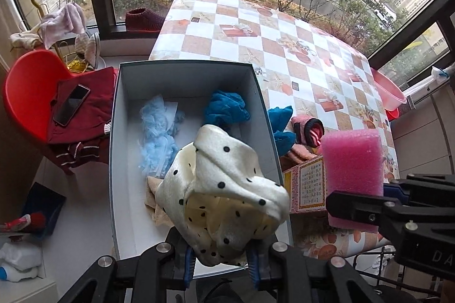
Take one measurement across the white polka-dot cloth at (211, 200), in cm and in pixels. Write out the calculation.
Physical span ≈ 4.8 cm
Endpoints: (176, 228), (258, 163)
Apparent span = √((258 − 176)² + (228 − 163)²) = 105 px
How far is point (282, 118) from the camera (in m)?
0.313
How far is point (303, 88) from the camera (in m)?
0.427
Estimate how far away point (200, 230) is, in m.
0.080
